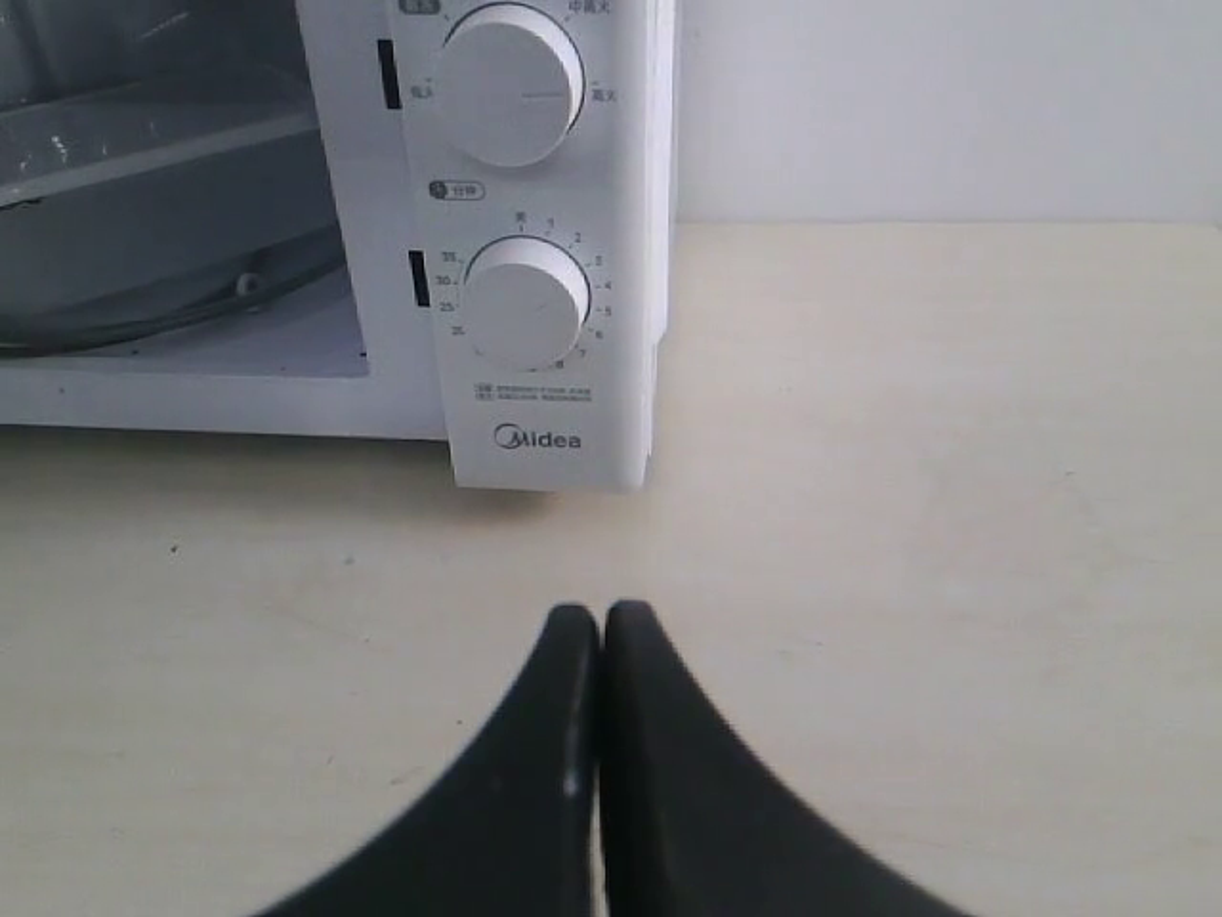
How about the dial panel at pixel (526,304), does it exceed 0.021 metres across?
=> Yes
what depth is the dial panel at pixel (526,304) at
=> 325 millimetres
